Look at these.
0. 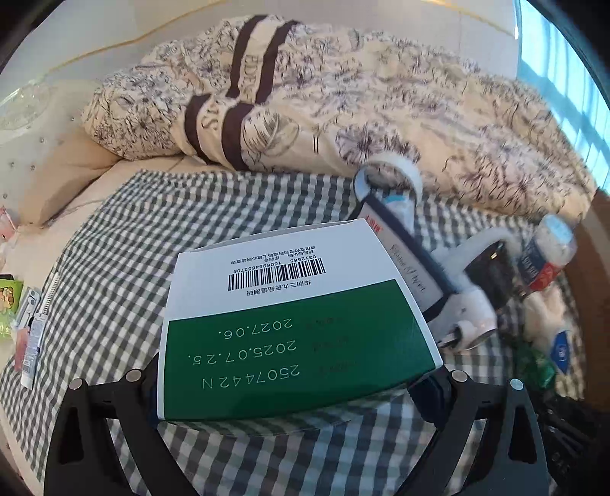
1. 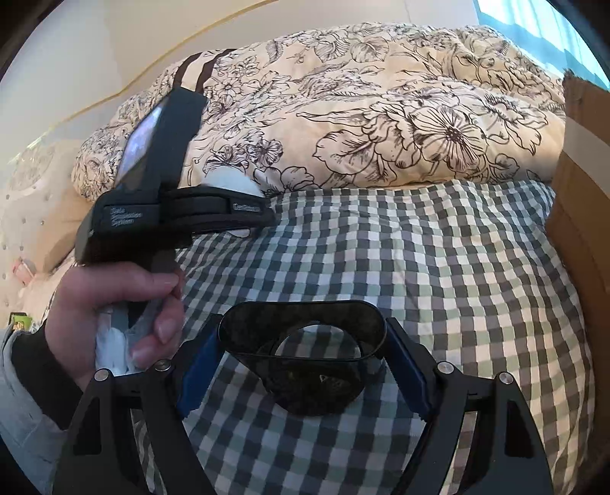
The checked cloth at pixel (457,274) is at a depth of 14.4 centimeters.
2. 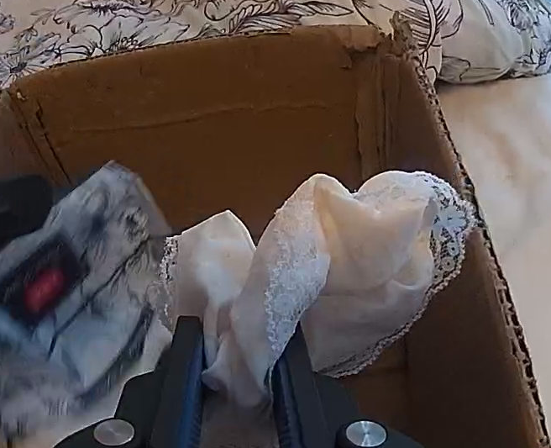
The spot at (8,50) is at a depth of 45.4 centimeters.
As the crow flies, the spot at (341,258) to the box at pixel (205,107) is 17.9 centimeters.
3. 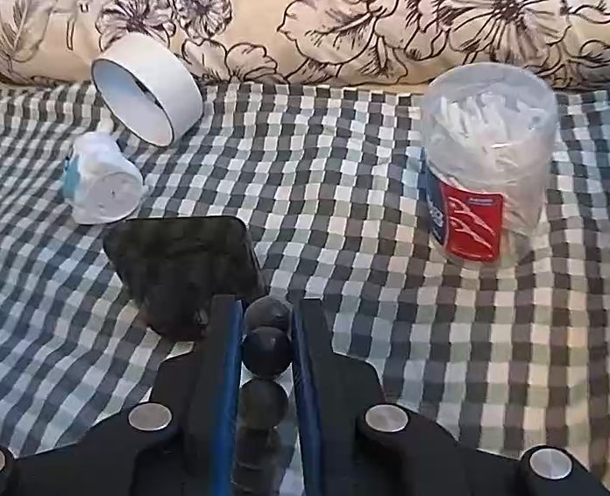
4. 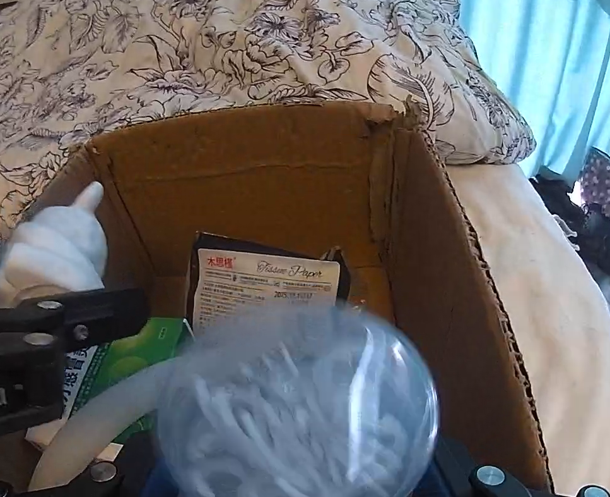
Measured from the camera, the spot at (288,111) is 22.8 centimeters away.
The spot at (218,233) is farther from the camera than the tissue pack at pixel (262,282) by 4.8 centimeters.
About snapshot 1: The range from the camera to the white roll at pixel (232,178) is 20.8 centimeters.
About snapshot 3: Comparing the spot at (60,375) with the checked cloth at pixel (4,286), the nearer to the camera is the spot at (60,375).
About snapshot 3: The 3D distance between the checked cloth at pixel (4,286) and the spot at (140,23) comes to 22.0 centimeters.
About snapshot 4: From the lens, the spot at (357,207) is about 27.7 centimeters away.
